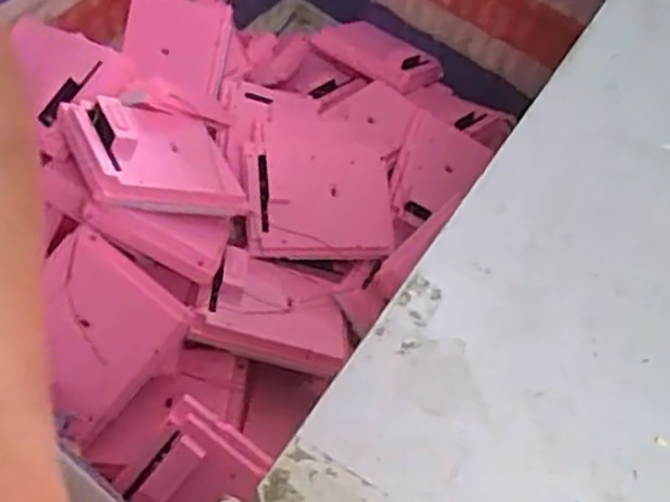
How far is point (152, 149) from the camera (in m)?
0.747
